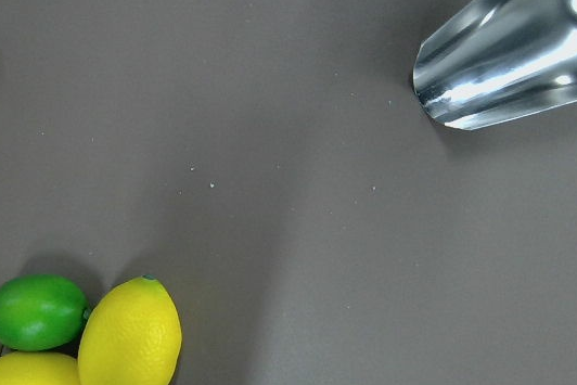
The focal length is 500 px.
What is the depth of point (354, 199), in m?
0.36
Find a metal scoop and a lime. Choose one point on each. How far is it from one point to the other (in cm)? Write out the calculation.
Metal scoop: pixel (511, 56), depth ~ 33.4 cm
Lime: pixel (36, 311), depth ~ 34.2 cm
Gap across the image ~ 36.3 cm
Depth gap = 34.2 - 33.4 = 0.8 cm
Distance = sqrt(gap across the image**2 + depth gap**2) = sqrt(36.3**2 + 0.8**2) = 36.3 cm
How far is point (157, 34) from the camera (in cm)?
38.7
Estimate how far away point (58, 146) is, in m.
0.39
